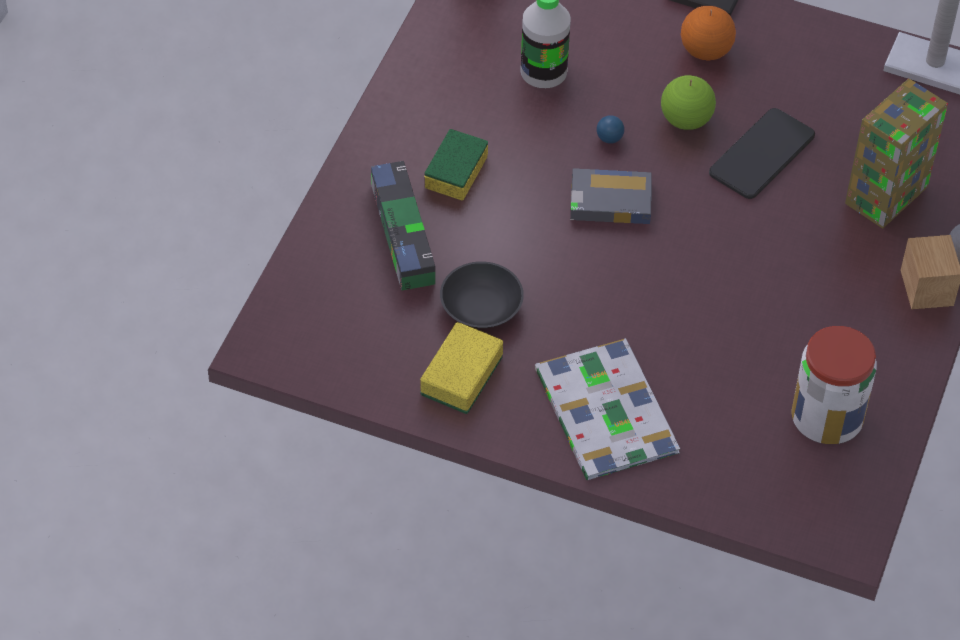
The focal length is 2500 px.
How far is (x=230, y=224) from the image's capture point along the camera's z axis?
4.380 metres

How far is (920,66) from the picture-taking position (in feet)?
11.245

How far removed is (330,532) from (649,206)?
3.270 feet

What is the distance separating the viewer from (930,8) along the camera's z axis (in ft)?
15.512

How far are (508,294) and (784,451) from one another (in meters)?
0.408

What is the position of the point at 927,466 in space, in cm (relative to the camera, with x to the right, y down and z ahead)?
(73.1, 23.9, 409.4)

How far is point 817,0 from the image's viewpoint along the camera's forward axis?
15.538 ft

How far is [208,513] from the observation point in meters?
4.016

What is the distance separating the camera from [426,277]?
3186 millimetres

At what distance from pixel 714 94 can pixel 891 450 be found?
22.70 inches

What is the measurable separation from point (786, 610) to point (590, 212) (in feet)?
3.136

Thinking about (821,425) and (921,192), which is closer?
(821,425)

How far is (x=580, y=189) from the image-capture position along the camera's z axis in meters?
3.275

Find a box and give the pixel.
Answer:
(403, 225)

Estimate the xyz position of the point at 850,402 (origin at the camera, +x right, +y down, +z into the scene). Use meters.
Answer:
(0.442, 0.098, 2.988)

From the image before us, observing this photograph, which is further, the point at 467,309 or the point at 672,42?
the point at 672,42

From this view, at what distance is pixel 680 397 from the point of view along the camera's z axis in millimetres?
3101

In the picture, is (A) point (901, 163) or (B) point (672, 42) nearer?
(A) point (901, 163)

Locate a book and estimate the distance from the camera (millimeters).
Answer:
(606, 409), 3076 millimeters
